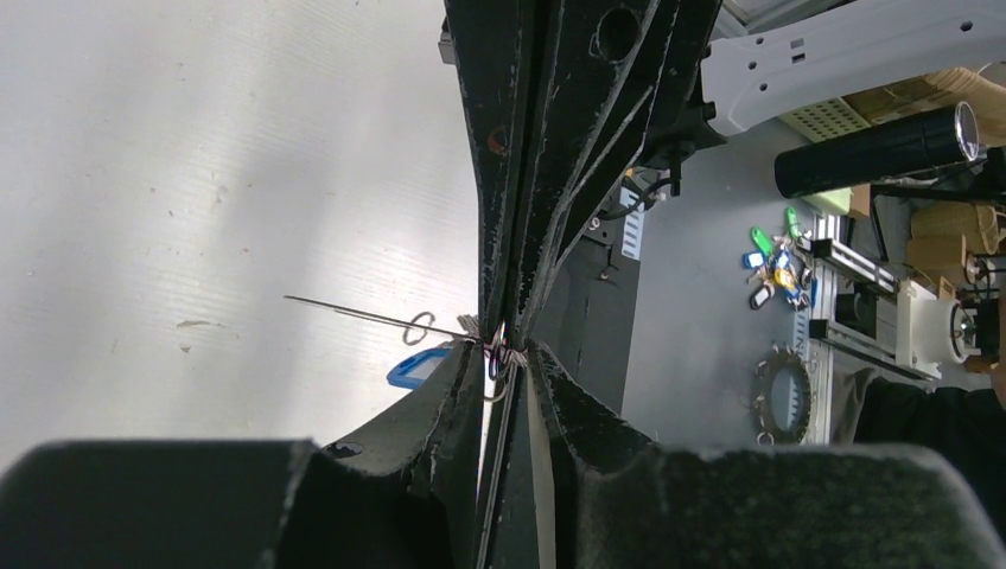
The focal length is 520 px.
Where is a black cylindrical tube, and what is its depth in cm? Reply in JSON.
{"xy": [927, 141], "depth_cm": 60.0}
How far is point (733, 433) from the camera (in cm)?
64.0
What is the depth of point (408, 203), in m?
0.413
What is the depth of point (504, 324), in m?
0.133
